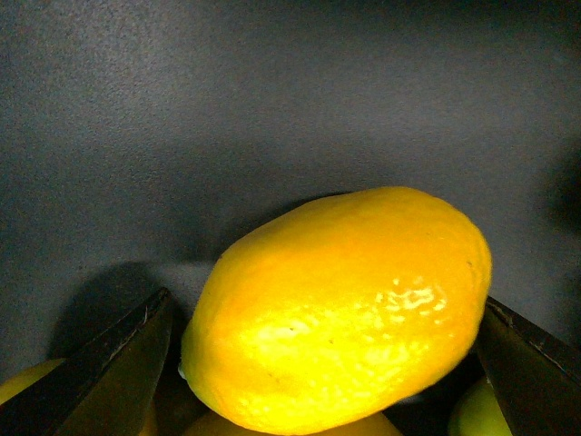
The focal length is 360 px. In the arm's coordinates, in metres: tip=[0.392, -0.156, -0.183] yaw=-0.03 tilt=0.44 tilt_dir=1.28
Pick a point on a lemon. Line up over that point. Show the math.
Lemon: at (336, 309)
Where the gripper would land: (319, 303)
Offset right in the image ≈ -0.002 m
Offset up in the image ≈ 0.008 m
Image right, in the arm's axes = (cos(yaw), sin(yaw)) = (cos(-0.03), sin(-0.03)) = (1.000, -0.030)
Image up, in the arm's axes = (-sin(yaw), cos(yaw)) = (0.030, 1.000)
Move = offset right · image right + offset up · image up = -0.002 · (1.000, -0.030) + 0.008 · (0.030, 1.000) = (-0.002, 0.008) m
Goal = tip + move = (0.392, -0.156) + (-0.002, 0.008) = (0.390, -0.148) m
Distance to move = √((-0.002)² + 0.008²) = 0.008 m
Already lined up (within 0.02 m)? 0.008 < 0.02, so yes
